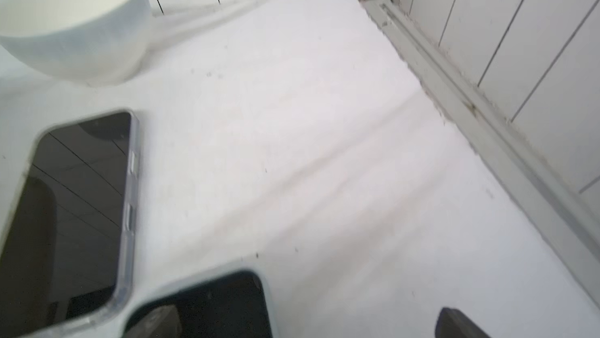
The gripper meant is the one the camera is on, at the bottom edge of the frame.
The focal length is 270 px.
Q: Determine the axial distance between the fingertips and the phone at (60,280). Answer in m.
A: 0.046 m more.
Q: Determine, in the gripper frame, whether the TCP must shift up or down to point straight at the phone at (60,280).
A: In the tool frame, the vertical direction toward the phone at (60,280) is down.
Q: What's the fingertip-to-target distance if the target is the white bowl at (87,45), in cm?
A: approx 25.4 cm
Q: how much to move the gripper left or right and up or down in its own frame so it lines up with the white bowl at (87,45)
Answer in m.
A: You'd move 0.176 m to the left and 0.073 m up.
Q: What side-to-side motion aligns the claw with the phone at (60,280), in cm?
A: From here, 14.0 cm to the left.
